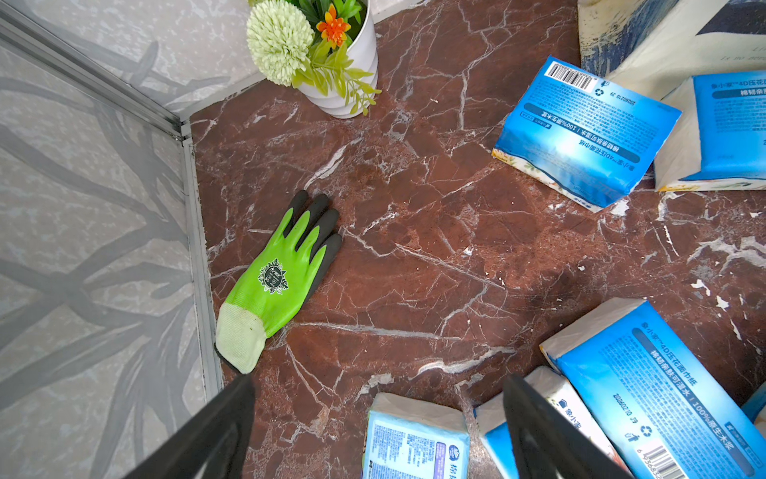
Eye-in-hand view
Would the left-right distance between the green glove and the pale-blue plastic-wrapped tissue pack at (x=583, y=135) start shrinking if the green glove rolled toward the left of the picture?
No.
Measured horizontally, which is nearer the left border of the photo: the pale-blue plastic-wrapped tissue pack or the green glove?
The green glove.
